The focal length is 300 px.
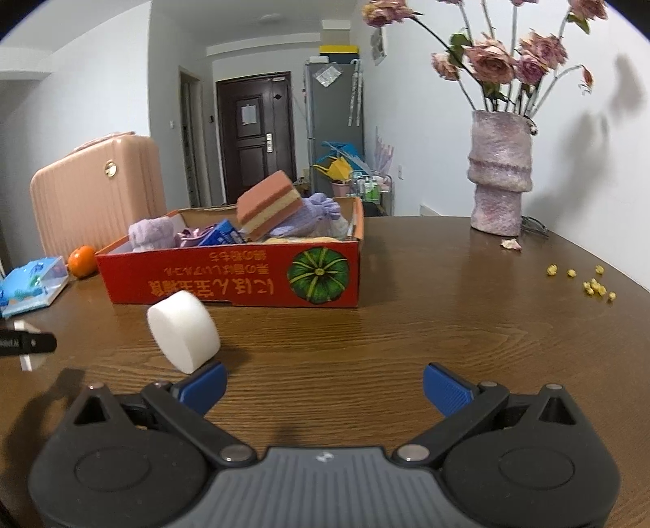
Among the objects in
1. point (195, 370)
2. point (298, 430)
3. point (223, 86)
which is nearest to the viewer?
point (298, 430)

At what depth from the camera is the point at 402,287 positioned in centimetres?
33.8

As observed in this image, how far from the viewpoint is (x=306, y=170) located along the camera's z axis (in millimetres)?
4382

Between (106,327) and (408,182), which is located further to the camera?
(408,182)

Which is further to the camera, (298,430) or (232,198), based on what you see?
(232,198)

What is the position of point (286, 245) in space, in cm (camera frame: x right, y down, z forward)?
(-3.6, -4.4, 27.2)

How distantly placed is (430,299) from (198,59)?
450.9cm

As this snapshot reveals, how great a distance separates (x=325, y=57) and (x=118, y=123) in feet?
6.856

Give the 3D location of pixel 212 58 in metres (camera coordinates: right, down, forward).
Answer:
(-1.749, -3.612, 3.350)

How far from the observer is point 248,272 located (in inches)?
11.43

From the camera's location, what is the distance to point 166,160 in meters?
2.532

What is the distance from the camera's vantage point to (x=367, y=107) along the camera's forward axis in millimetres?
2388

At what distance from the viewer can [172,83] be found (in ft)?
7.727

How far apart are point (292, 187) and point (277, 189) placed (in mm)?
16

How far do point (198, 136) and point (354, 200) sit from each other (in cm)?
389.3

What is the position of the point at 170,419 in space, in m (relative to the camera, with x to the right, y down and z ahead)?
(-0.040, 0.032, 0.065)

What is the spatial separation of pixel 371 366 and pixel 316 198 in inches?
10.13

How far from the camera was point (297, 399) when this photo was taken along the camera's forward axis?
0.658 ft

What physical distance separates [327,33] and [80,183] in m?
3.702

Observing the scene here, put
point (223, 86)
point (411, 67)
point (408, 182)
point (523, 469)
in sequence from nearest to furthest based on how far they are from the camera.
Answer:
point (523, 469) → point (411, 67) → point (408, 182) → point (223, 86)

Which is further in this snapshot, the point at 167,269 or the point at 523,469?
the point at 167,269

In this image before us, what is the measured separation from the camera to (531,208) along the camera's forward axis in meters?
0.636

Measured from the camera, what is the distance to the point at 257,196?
32.7 cm
